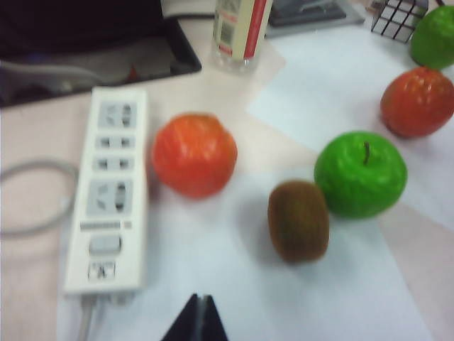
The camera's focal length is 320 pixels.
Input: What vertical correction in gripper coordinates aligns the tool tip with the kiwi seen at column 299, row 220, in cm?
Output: 8.1cm down
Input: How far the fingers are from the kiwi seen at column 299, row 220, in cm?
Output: Around 17.5cm
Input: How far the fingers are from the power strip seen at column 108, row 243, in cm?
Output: Around 17.3cm
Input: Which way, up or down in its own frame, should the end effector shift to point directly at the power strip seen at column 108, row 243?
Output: Down
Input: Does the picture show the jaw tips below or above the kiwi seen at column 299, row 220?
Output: Below
